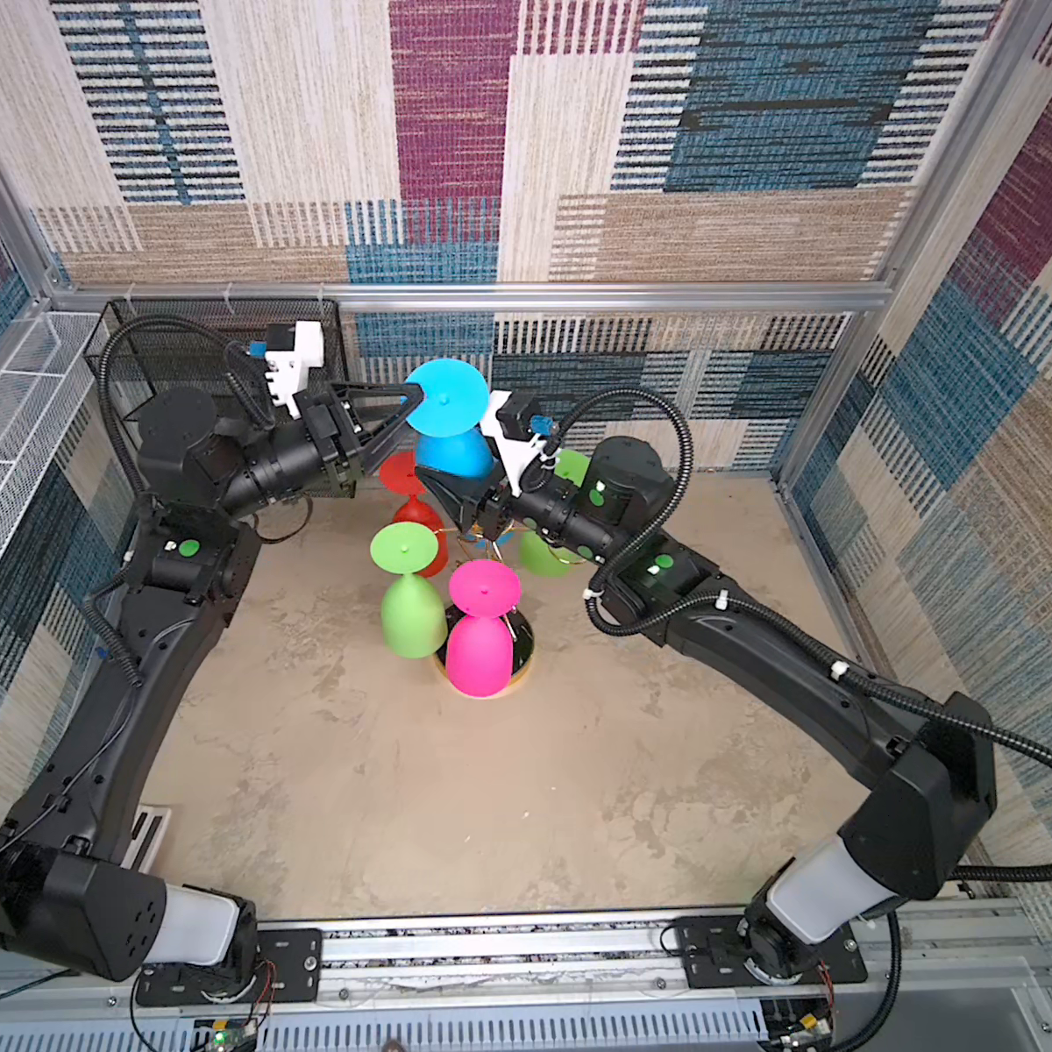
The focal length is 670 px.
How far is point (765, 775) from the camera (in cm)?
88.2
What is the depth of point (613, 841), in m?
0.836
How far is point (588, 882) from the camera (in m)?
0.803
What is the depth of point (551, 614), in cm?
105.1
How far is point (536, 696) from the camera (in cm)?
96.7
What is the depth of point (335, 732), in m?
0.933
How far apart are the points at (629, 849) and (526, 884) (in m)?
0.138
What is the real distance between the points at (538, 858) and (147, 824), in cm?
48.6
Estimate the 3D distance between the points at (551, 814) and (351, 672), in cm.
34.3
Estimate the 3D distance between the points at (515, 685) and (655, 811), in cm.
24.6
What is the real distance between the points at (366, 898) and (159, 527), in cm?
52.7
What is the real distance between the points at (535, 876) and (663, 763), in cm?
23.3
